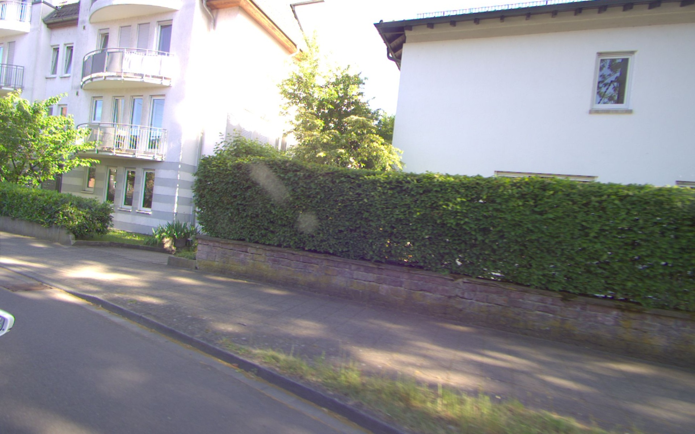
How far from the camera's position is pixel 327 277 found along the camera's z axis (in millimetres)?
6281

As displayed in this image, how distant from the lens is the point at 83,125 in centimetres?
1524

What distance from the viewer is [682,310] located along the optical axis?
4540 mm

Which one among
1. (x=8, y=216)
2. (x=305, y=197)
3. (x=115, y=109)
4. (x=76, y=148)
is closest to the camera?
(x=305, y=197)

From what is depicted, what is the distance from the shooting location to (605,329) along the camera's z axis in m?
4.77

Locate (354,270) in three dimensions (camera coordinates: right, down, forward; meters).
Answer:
(0.09, 0.72, 6.12)

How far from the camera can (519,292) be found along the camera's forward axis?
16.9 feet

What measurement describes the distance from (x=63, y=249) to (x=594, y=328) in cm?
1081

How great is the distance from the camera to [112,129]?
528 inches

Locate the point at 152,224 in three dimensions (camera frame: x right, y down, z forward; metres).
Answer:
(-7.48, -0.10, 13.60)

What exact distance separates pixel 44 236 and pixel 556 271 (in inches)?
456

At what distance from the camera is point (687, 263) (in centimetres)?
439

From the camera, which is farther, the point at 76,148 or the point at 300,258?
the point at 76,148

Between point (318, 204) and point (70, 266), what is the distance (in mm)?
5062

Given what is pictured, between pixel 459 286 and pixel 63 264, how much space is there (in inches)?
298

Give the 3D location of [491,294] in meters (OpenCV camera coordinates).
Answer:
(2.11, 0.97, 5.30)

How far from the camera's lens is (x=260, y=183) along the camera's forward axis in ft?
22.1

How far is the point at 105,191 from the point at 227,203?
1095 cm

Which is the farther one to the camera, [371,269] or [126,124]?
[126,124]

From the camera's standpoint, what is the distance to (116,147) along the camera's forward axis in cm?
1330

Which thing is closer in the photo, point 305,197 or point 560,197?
point 560,197

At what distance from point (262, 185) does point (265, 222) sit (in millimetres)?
666

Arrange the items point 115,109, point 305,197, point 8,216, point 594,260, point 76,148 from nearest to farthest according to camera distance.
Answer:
1. point 594,260
2. point 305,197
3. point 8,216
4. point 76,148
5. point 115,109
